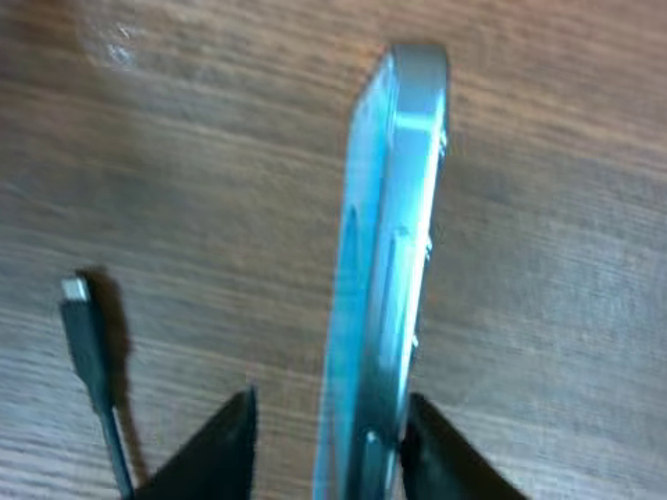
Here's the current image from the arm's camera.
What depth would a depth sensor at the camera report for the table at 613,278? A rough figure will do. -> Depth: 14 cm.
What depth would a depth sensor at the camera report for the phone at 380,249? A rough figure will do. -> Depth: 6 cm.
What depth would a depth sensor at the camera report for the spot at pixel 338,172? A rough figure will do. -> Depth: 13 cm.
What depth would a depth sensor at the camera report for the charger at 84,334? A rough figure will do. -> Depth: 13 cm.
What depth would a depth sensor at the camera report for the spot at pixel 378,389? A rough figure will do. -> Depth: 7 cm.
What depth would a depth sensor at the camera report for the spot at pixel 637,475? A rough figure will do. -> Depth: 15 cm.
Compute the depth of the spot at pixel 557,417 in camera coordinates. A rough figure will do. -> Its depth is about 14 cm.
